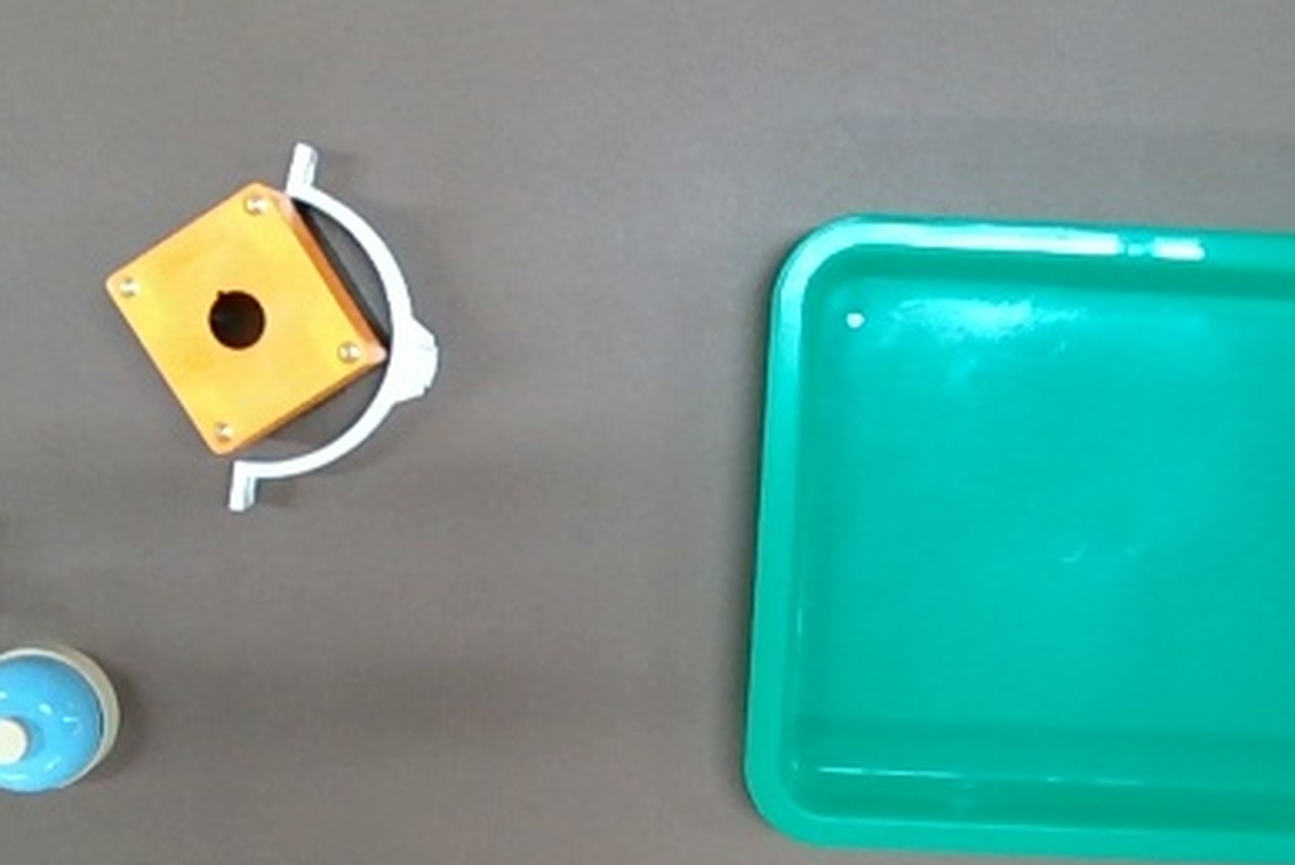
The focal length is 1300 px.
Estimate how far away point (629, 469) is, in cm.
55.4
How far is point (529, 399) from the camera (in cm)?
54.9
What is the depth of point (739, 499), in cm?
55.6
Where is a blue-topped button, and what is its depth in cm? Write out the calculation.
Position in the image: (38, 706)
Opposite edges: (38, 649), (38, 789)
Size in pixels = 789 - 649 = 140 px
Actual size ≈ 5.9 cm
Depth = focal length * actual size / size in pixels = 1300 * 5.9 / 140 = 54.8 cm
